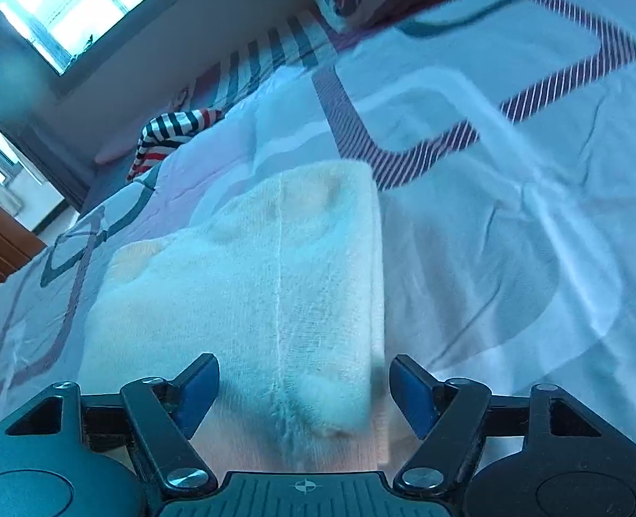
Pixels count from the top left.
the spot at (x=538, y=53) z distance from camera (inches):
9.2
line length the spot at (x=575, y=126) to the spot at (x=538, y=53) (inches):
3.6
lens-to-spot at (x=20, y=207) distance (inches):
136.6
